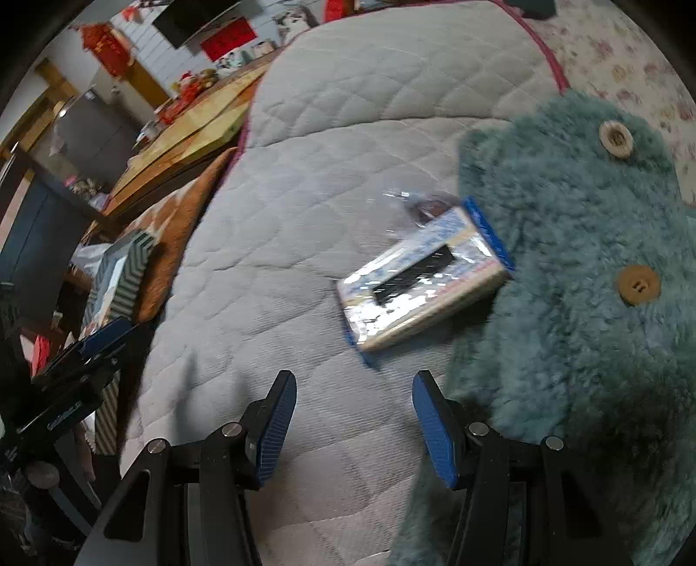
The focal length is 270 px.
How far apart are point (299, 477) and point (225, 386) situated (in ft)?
0.34

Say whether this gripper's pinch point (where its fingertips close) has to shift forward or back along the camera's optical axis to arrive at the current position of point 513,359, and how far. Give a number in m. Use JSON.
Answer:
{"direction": "back", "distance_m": 0.021}

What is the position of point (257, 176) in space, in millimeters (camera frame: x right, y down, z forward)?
(-124, -179, 319)

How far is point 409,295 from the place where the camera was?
163 millimetres

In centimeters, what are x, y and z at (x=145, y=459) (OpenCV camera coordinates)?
(-6.1, 4.5, 5.4)

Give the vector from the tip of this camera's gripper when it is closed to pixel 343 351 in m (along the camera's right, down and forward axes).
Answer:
(-0.005, -0.005, 0.065)

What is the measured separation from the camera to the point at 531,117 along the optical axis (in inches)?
4.62

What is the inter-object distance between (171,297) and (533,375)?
1.243ft

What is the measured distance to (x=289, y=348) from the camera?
0.681 feet

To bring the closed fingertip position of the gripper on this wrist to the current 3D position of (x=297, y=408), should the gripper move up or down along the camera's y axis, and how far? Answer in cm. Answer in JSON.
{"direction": "down", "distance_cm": 3.8}

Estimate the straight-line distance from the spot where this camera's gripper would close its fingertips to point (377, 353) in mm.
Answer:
54

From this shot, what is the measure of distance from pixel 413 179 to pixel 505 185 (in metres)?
0.12

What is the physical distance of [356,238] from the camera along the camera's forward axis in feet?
0.75

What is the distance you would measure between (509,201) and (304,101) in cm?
33.9

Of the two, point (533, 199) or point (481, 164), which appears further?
point (481, 164)

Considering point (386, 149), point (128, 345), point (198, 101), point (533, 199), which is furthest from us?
point (198, 101)

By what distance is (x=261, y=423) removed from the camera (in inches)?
3.14

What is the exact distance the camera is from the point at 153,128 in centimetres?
105.4

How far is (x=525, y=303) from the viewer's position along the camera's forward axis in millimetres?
115

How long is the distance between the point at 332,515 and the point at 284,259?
0.721 ft

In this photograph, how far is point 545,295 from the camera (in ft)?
0.36

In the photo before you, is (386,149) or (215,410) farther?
(386,149)

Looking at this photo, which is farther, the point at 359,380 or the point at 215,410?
the point at 215,410

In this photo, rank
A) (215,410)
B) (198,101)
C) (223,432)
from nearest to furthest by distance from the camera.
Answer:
(223,432)
(215,410)
(198,101)

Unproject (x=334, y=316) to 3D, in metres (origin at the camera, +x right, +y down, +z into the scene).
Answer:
(-0.011, 0.006, 0.206)

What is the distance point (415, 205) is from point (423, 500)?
0.20 meters

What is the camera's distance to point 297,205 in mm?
267
